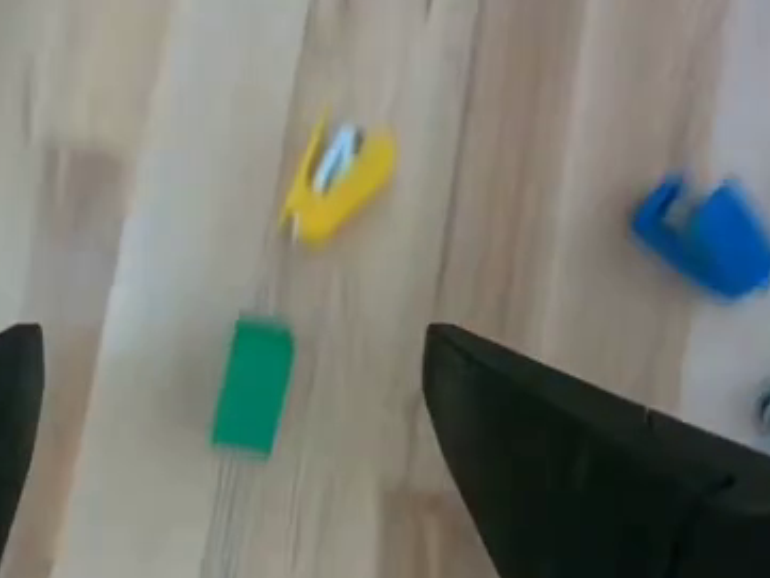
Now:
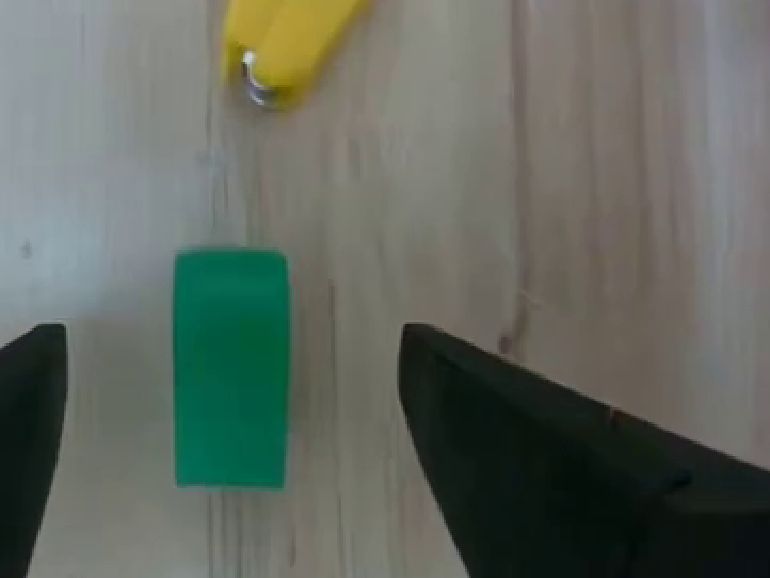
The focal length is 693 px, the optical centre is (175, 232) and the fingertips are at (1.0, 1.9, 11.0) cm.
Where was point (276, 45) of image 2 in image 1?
[313, 217]
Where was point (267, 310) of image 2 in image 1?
[280, 357]
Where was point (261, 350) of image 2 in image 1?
[274, 378]
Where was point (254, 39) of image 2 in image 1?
[302, 209]
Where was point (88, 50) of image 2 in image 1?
[203, 191]
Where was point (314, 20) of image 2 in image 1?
[336, 207]
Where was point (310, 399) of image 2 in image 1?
[292, 409]
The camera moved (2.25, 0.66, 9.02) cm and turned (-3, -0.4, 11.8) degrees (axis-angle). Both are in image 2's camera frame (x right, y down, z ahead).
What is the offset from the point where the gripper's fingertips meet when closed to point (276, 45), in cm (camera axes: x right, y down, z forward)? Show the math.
Match in image 1: (313, 217)
Lens distortion: small
With the camera's turn undone = (313, 217) rotated by (3, 0.4, -11.8) degrees = (309, 152)
Shift in y = 152 - 45 = 107 px
Pixels from centre = 152 - 232 = -80 px
Depth = (focal length * move down - pixels from centre * move ahead) / shift = (693 * 0.66 - (-80) * 9.02) / 107 = (457.38 - (-721.6)) / 107 = 1178.98 / 107 = 11.0 cm
Right of the camera = (x - centre x) * depth / focal length = (276 - 175) * 11.0 / 693 = 1.6 cm
Down from the camera = (y - centre y) * depth / focal length = (45 - 232) * 11.0 / 693 = -3.0 cm
Offset = (right, down, depth) - fingertips = (1.6, -3.0, 11.0) - (1.0, 1.9, 11.0) = (0.6, -4.9, 0.0) cm
Between the fingers? no
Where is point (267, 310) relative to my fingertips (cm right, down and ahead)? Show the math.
Match in image 1: (280, 357)
Lens distortion: small
With the camera's turn undone = (280, 357) rotated by (3, 0.4, -11.8) degrees = (304, 296)
Shift in x = 304 - 267 = 37 px
Pixels from centre = 304 - 175 = 129 px
Depth = (focal length * move right - pixels from centre * move ahead) / shift = (693 * 2.25 - 129 * 9.02) / 37 = (1559.25 - 1163.58) / 37 = 395.67 / 37 = 10.7 cm
Right of the camera = (x - centre x) * depth / focal length = (267 - 175) * 10.7 / 693 = 1.4 cm
Down from the camera = (y - centre y) * depth / focal length = (310 - 232) * 10.7 / 693 = 1.2 cm
Offset = (right, down, depth) - fingertips = (1.4, 1.2, 10.7) - (1.0, 1.9, 11.0) = (0.4, -0.7, -0.3) cm
Between the fingers? yes
